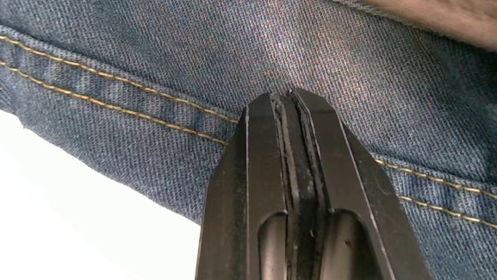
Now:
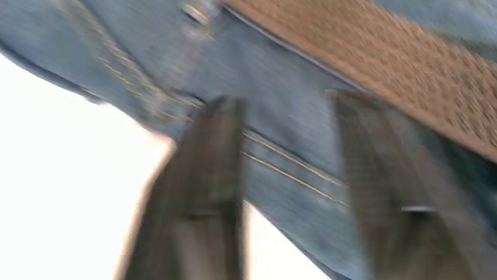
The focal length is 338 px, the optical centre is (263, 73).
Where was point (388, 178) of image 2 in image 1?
on the gripper
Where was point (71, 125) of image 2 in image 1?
out of view
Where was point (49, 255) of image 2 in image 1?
out of view
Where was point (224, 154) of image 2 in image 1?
on the gripper
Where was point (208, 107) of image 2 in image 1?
on the gripper
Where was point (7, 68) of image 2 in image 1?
out of view
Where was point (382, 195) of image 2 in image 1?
on the gripper
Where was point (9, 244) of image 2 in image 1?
out of view
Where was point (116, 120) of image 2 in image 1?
out of view
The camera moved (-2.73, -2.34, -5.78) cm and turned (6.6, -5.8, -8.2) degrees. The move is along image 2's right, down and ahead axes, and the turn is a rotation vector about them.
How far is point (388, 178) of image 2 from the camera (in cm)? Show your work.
In image 1: it moves with the camera, so can't triangulate
Depth by eye ≈ 6.2 cm
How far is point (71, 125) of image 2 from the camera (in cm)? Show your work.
In image 1: out of view, so can't triangulate
Depth by eye ≈ 17.3 cm
